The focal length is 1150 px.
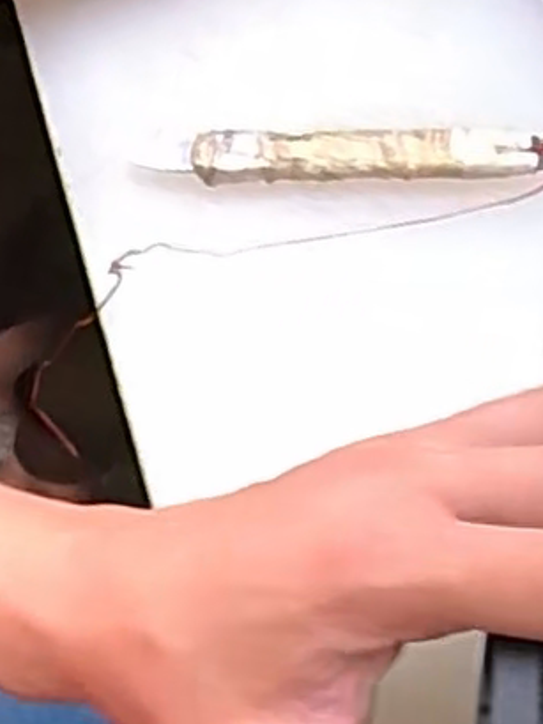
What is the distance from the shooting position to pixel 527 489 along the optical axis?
0.264m

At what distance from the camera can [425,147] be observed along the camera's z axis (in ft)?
1.511

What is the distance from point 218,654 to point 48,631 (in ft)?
0.168

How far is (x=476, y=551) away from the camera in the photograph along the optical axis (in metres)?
0.250

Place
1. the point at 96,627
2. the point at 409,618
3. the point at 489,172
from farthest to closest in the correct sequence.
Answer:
1. the point at 489,172
2. the point at 96,627
3. the point at 409,618

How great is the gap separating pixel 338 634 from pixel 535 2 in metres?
0.388

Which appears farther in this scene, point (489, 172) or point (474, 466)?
point (489, 172)

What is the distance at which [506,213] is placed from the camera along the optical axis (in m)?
0.455

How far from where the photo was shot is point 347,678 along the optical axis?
26.0 centimetres

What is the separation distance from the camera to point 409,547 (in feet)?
0.831

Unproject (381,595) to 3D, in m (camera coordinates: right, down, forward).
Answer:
(0.023, 0.049, 0.249)

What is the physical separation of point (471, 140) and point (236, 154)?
9.6 cm

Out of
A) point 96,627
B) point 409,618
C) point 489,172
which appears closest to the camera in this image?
point 409,618

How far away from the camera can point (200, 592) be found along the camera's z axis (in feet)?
0.877

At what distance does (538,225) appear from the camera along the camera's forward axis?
0.454m

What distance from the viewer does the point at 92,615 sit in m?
0.283

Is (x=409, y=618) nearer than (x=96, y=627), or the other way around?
(x=409, y=618)

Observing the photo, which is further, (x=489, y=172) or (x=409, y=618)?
(x=489, y=172)

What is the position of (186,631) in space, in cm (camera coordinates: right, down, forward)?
(-1.9, 6.1, 26.6)

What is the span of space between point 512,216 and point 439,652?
0.616ft

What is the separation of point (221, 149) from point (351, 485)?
218 mm

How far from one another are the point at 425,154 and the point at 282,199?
0.200ft

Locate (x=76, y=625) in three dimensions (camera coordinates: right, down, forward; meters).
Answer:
(-0.047, 0.063, 0.285)
